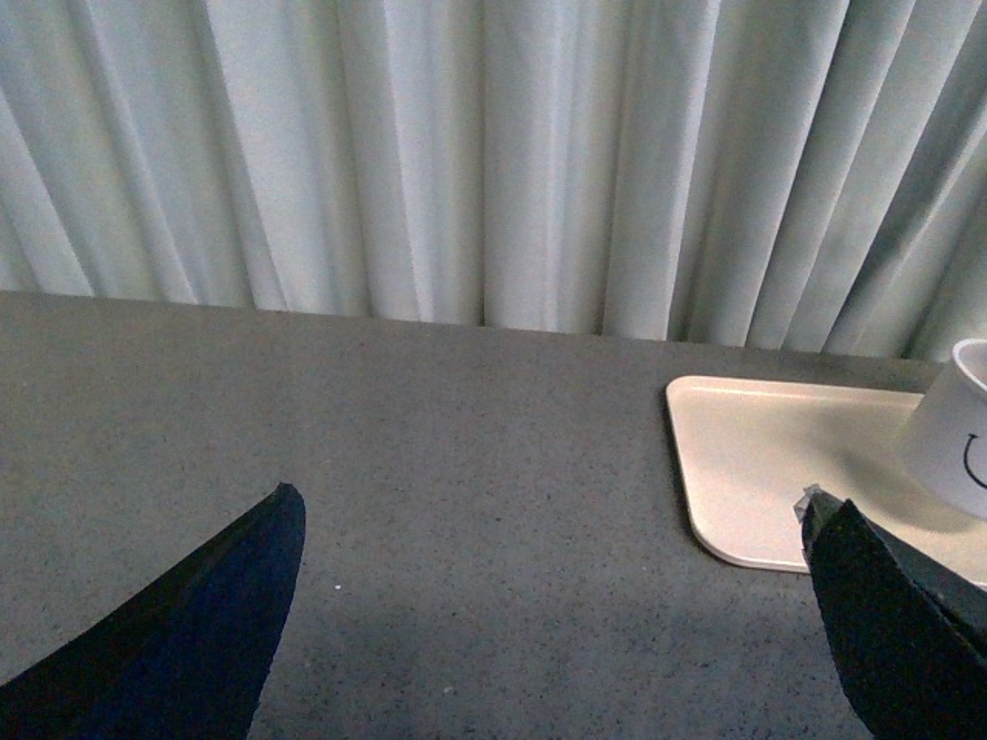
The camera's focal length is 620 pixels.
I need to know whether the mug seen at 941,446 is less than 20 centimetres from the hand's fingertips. nope
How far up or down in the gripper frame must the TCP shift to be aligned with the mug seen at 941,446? 15.1 centimetres down
